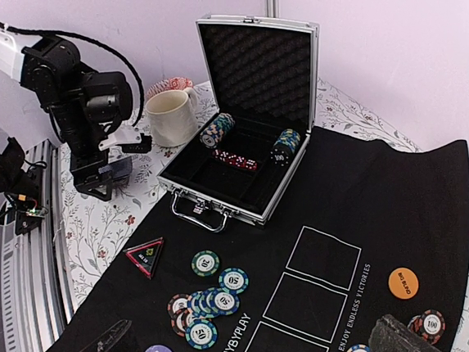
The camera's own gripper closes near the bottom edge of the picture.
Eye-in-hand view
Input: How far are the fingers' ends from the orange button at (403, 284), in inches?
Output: 13.3 in
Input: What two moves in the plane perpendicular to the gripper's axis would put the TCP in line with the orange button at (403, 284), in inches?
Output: right by 8.5 in and down by 6.9 in
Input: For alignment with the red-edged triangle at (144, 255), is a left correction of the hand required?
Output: yes
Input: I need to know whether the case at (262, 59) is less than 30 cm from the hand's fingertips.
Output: no
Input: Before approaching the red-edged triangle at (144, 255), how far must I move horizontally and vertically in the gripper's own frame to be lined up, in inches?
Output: left by 6.4 in and down by 6.5 in
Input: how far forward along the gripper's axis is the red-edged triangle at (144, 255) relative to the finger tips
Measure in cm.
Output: 25.7 cm
